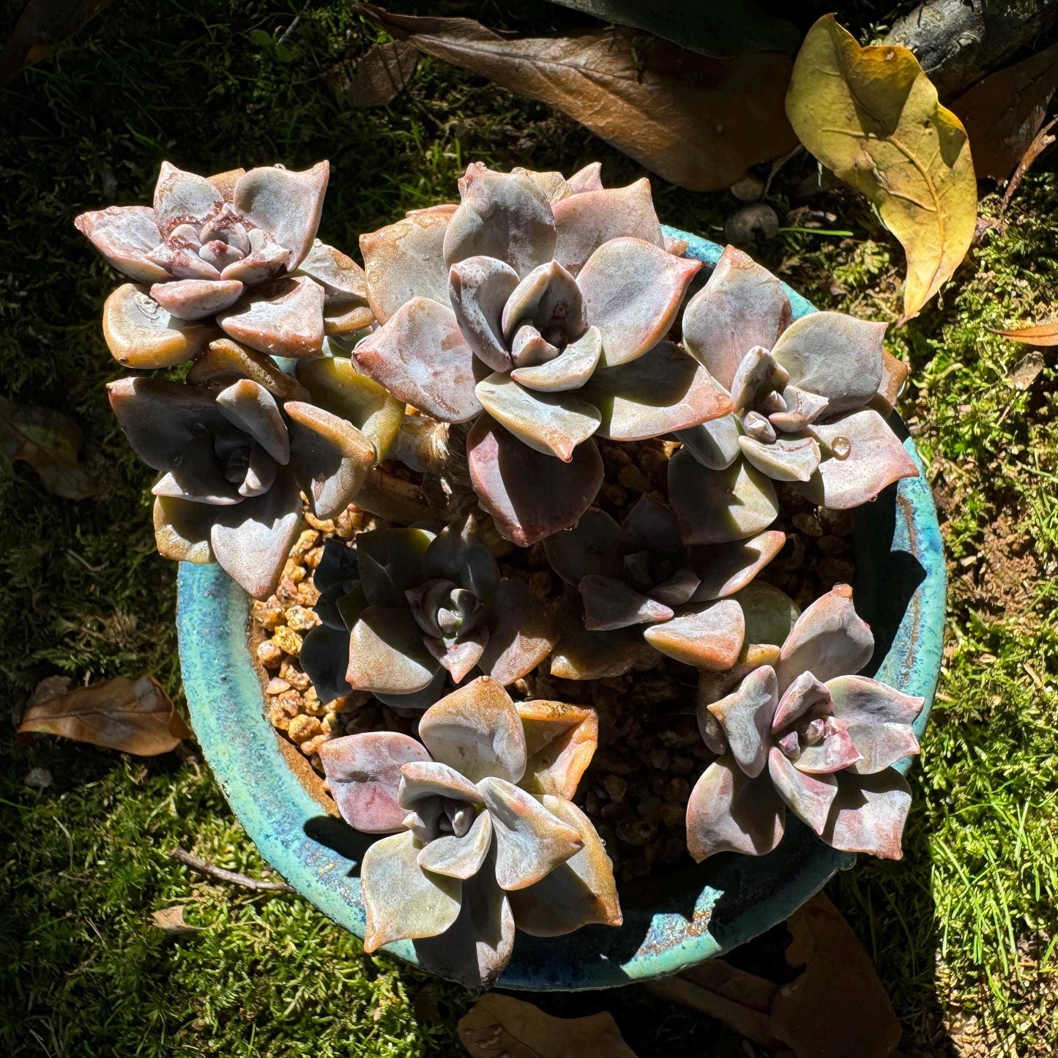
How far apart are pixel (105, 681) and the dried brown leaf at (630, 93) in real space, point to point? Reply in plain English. The distance from pixel (105, 681) to the dried brown leaf at (630, 93) is 8.8 inches.
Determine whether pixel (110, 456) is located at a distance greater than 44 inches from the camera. No.
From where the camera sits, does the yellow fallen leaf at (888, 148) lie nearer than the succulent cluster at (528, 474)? No.
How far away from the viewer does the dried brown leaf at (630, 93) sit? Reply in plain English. The image puts the dried brown leaf at (630, 93) at a depth of 18.3 inches.
